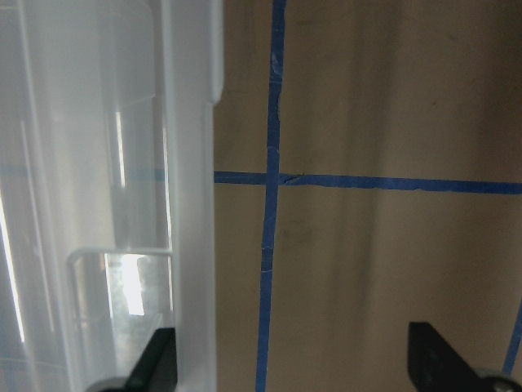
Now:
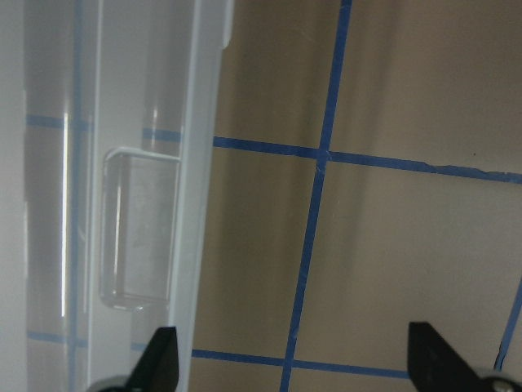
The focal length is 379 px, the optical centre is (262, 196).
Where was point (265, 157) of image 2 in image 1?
[487, 198]
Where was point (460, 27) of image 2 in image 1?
out of view
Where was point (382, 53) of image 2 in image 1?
out of view
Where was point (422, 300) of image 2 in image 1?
out of view
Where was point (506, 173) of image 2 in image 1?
out of view
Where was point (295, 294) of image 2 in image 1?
[508, 346]
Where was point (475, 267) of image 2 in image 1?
out of view
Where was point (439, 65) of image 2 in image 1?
out of view
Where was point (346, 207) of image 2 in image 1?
out of view
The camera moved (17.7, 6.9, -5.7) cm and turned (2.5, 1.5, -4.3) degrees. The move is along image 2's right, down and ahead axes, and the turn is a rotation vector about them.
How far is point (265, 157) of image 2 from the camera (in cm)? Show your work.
Match in image 1: (487, 198)
Lens distortion: small
Without the rotation = (487, 198) rotated by (-2.5, -1.5, 4.3) degrees = (473, 231)
Shift in x = 473 - 265 = 208 px
Pixels from centre = 473 - 262 = 211 px
Depth = (focal length * move right - pixels from centre * move ahead) / shift = (379 * 17.7 - 211 * (-5.7)) / 208 = (6708.3 - (-1202.7)) / 208 = 7911 / 208 = 38.0 cm
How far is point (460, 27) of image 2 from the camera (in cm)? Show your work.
Match in image 1: out of view, so can't triangulate
Depth by eye ~ 35.0 cm
